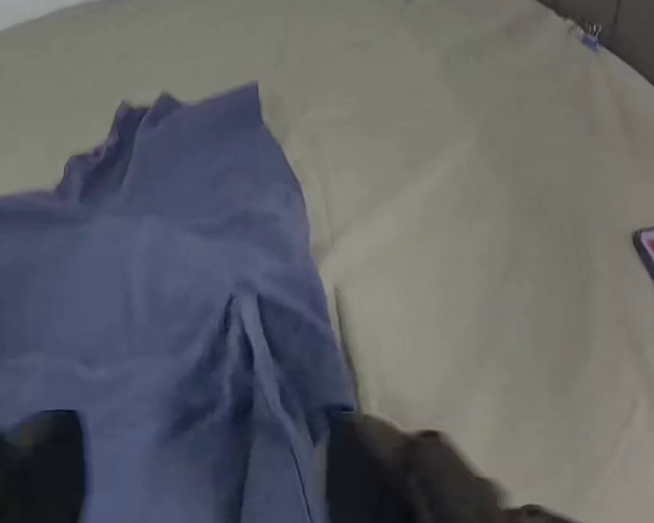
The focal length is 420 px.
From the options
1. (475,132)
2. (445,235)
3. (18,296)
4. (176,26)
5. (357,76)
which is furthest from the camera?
(176,26)

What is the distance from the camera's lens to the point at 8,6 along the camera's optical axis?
2.536 ft

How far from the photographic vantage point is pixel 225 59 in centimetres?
49.0

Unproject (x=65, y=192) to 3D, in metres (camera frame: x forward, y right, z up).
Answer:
(0.308, -0.220, 0.058)

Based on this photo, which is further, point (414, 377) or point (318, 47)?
point (318, 47)

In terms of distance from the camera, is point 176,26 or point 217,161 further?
point 176,26

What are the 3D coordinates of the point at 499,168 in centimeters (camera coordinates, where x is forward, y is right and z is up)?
(35.8, 15.6, 7.7)

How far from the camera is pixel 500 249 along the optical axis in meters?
0.305

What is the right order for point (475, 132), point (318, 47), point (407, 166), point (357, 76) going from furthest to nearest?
1. point (318, 47)
2. point (357, 76)
3. point (475, 132)
4. point (407, 166)

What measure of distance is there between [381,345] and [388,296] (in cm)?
3.5

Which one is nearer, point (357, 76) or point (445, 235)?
point (445, 235)

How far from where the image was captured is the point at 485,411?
235mm

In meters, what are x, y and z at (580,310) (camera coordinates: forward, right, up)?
(0.277, 0.185, -0.036)

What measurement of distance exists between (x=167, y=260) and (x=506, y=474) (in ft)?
0.807

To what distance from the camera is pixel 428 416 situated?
0.760 ft

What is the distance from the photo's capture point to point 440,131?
38.8cm

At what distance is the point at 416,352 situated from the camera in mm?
256

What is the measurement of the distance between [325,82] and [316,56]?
0.069 m

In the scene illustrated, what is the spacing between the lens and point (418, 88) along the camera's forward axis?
43.4 cm

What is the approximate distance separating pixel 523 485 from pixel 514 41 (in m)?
0.536

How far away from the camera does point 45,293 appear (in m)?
0.240

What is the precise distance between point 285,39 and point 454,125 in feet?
0.913

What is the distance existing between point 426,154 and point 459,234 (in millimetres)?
91
